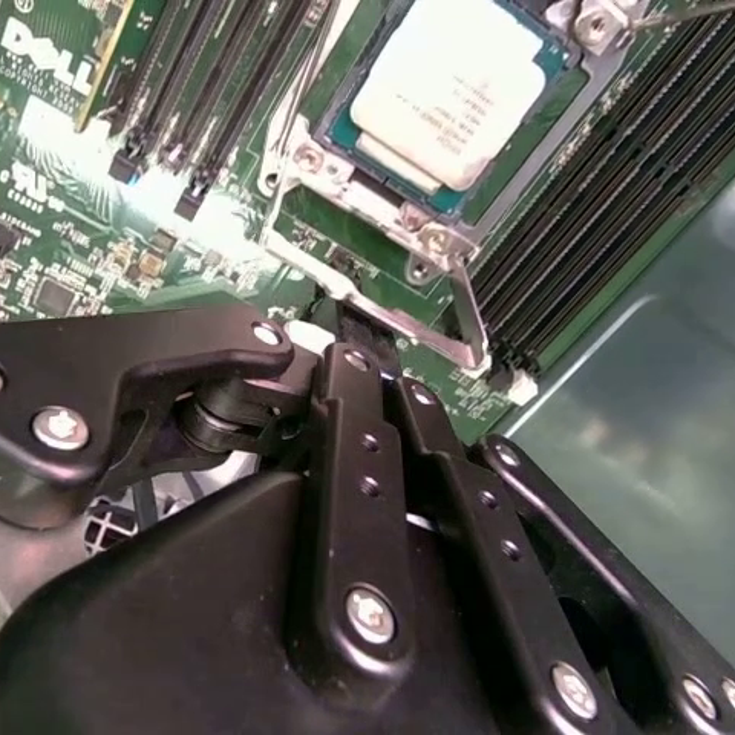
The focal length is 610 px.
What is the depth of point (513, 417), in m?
0.23
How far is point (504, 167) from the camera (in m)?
0.18
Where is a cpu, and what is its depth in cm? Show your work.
Position in the image: (464, 86)
Endpoints: (389, 41), (517, 129)
Apparent size = sqrt((517 - 389)**2 + (129 - 41)**2) = 155 px
Physical size ~ 4.4 cm
Depth = focal length * physical size / apparent size = 610 * 4.4 / 155 = 17.3 cm
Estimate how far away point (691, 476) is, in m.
0.15
